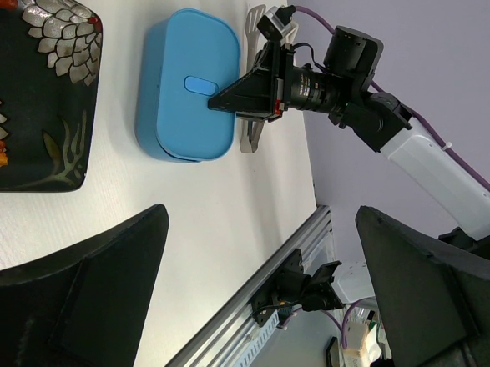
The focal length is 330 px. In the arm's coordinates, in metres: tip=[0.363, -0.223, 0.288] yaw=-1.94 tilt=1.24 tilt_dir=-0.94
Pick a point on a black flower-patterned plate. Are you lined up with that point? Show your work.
Black flower-patterned plate: pixel (51, 35)
Going straight down, the gripper lands at: (11, 196)
Error right in the image ≈ 0.019 m
Error up in the image ≈ 0.158 m
Image right, in the arm's axes = (cos(yaw), sin(yaw)) = (cos(-1.94), sin(-1.94)) = (-0.361, -0.933)
Image up, in the arm's axes = (-sin(yaw), cos(yaw)) = (0.933, -0.361)
Move = error right × image right + error up × image up = 0.019 × (-0.361, -0.933) + 0.158 × (0.933, -0.361) = (0.141, -0.075) m
New position = tip + move = (0.363, -0.223) + (0.141, -0.075) = (0.504, -0.298) m
Distance to move = √(0.141² + (-0.075)²) = 0.160 m
Lined up (within 0.02 m)? 0.160 ≥ 0.02, so no
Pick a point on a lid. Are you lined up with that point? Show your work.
Lid: pixel (201, 57)
Going straight down, the gripper lands at: (11, 196)
Error right in the image ≈ 0.183 m
Error up in the image ≈ 0.183 m
Image right, in the arm's axes = (cos(yaw), sin(yaw)) = (cos(-1.94), sin(-1.94)) = (-0.361, -0.933)
Image up, in the arm's axes = (-sin(yaw), cos(yaw)) = (0.933, -0.361)
Move = error right × image right + error up × image up = 0.183 × (-0.361, -0.933) + 0.183 × (0.933, -0.361) = (0.105, -0.237) m
New position = tip + move = (0.363, -0.223) + (0.105, -0.237) = (0.468, -0.460) m
Distance to move = √(0.105² + (-0.237)²) = 0.259 m
Lined up (within 0.02 m)? 0.259 ≥ 0.02, so no
